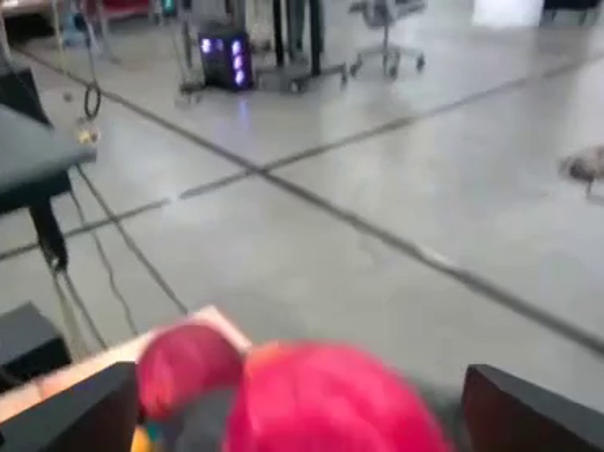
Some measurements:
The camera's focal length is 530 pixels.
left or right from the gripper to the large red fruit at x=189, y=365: Left.
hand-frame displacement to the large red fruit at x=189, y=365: Left 3.8 cm, down 4.9 cm and forward 10.3 cm.
